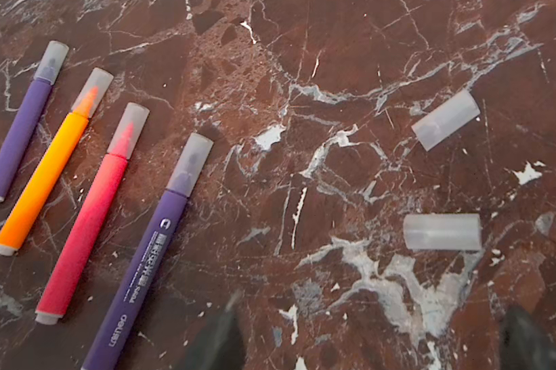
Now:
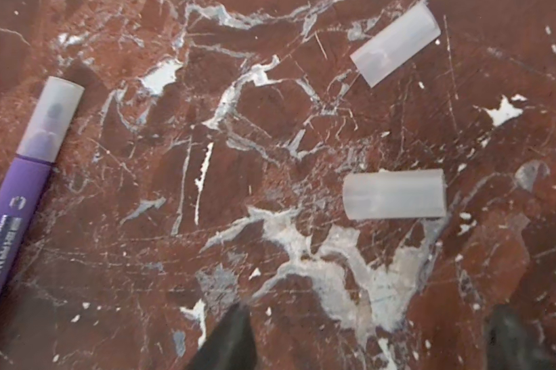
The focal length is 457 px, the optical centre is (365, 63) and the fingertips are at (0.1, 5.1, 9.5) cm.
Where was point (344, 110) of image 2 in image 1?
[405, 168]
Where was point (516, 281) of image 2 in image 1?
[534, 303]
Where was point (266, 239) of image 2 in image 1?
[344, 261]
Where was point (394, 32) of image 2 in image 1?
[445, 110]
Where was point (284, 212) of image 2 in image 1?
[358, 242]
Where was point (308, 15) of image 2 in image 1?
[380, 95]
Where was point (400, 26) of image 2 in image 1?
[449, 106]
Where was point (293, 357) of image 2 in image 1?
[362, 352]
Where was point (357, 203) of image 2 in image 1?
[414, 235]
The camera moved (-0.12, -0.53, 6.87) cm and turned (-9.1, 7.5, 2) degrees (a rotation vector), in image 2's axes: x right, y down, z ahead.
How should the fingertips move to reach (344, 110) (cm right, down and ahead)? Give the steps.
Same point in image 1: (405, 168)
Lens distortion: small, but non-square pixels can throw off triangulation
Depth by eye ≈ 18.9 cm
Right of the camera = (x - centre x) · depth / focal length = (344 - 365) · 18.9 / 457 = -0.9 cm
Down from the camera = (y - centre y) · depth / focal length = (110 - 63) · 18.9 / 457 = 1.9 cm
From the fingertips = (right, down, depth) - fingertips = (-0.9, 1.9, 18.9) - (0.1, 5.1, 9.5) = (-1.0, -3.2, 9.4) cm
Would the fingertips close on that exact spot? no
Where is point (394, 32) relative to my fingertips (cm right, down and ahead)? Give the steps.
Same point in image 1: (445, 110)
Lens distortion: small, but non-square pixels can throw off triangulation
Depth by eye ≈ 18.4 cm
Right of the camera = (x - centre x) · depth / focal length = (394 - 365) · 18.4 / 457 = 1.2 cm
Down from the camera = (y - centre y) · depth / focal length = (32 - 63) · 18.4 / 457 = -1.2 cm
From the fingertips = (right, down, depth) - fingertips = (1.2, -1.2, 18.4) - (0.1, 5.1, 9.5) = (1.1, -6.3, 8.9) cm
Would the fingertips close on that exact spot? no
